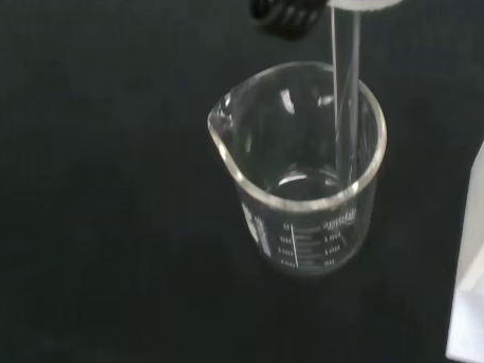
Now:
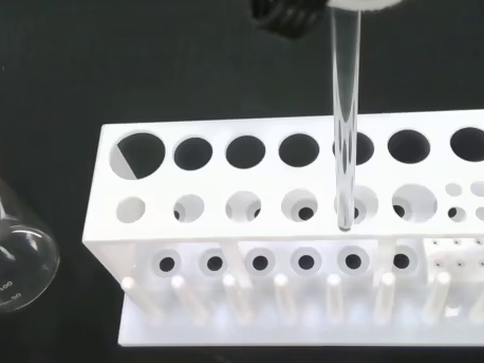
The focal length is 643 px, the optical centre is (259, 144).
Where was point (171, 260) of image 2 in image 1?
out of view
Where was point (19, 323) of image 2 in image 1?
[315, 292]
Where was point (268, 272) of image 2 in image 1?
out of view
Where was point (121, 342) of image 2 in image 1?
[450, 353]
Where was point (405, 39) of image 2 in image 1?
out of view
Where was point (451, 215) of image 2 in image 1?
out of view
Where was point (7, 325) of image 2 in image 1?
[301, 291]
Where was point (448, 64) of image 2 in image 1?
out of view
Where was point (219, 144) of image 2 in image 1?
out of view
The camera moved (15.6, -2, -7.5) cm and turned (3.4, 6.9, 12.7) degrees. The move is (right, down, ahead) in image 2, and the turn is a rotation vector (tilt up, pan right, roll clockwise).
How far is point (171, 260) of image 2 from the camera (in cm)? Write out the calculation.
Same point in image 1: out of view, so can't triangulate
Estimated depth ≈ 40.9 cm
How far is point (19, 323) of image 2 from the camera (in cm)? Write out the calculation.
Same point in image 1: (315, 292)
Lens distortion: small
Corrected for the turn = (315, 292) rotated by (-3.4, -6.9, -12.7) degrees = (274, 324)
Parallax in x = 274 - 19 = 255 px
Pixels from centre = 274 - 259 = 15 px
Depth = (focal length · move right - pixels from centre · move ahead) / parallax = (643 · 15.6 - 15 · (-7.5)) / 255 = (10030.8 - (-112.5)) / 255 = 10143.3 / 255 = 39.8 cm
